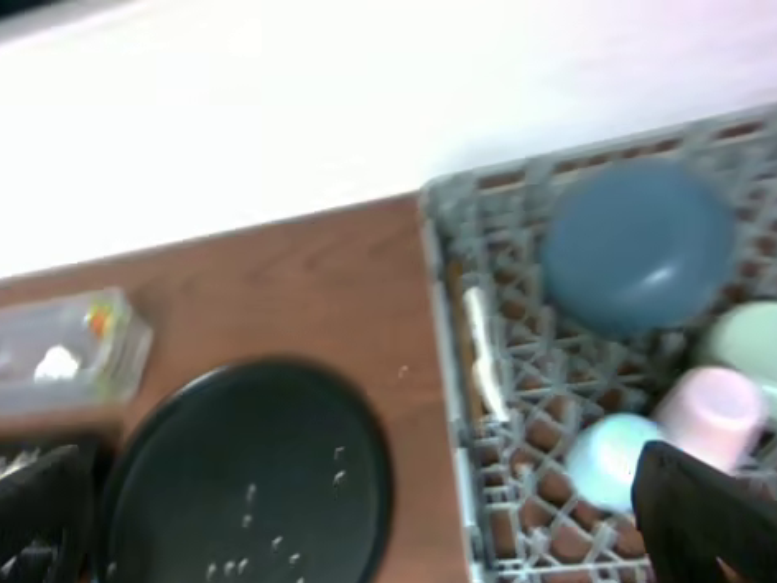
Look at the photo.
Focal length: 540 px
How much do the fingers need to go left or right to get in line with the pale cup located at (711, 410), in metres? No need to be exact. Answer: 0.27 m right, roughly.
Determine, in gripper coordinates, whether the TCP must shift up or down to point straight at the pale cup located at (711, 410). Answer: Move the gripper down.
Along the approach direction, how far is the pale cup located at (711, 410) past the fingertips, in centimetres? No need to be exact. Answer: Close to 27 cm.
